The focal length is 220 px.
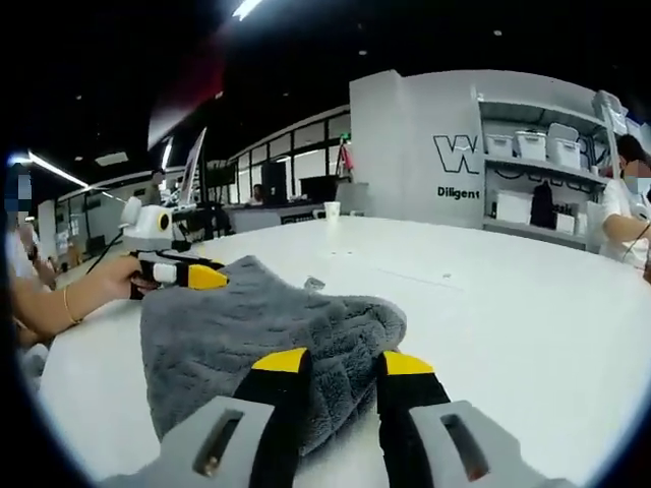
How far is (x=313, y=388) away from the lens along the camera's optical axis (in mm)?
89

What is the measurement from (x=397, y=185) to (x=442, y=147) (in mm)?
749

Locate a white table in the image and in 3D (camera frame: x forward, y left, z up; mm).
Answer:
(509, 305), at (201, -220, -65)

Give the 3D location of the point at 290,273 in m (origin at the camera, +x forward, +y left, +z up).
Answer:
(0.349, 0.073, -0.033)

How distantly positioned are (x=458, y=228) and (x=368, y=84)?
2.61 metres

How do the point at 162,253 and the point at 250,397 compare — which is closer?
the point at 250,397

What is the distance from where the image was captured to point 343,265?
14.88 inches

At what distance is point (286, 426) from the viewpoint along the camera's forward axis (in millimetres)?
57

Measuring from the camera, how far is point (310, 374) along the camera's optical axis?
9.5 cm

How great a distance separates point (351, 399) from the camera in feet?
0.29

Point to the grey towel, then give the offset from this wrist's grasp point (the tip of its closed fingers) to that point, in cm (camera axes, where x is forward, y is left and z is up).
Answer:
(254, 341), offset (0.6, 6.7, -0.5)

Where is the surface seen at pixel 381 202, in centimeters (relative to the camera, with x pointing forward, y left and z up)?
(257.0, -57.8, 63.0)

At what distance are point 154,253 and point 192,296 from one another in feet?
0.35

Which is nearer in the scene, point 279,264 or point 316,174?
point 279,264

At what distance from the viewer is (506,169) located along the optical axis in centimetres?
164.7

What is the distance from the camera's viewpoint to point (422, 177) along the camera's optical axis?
231.8 cm

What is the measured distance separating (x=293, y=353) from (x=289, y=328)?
53mm

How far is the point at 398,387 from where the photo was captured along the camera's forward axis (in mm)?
70

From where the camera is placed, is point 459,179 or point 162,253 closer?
point 162,253
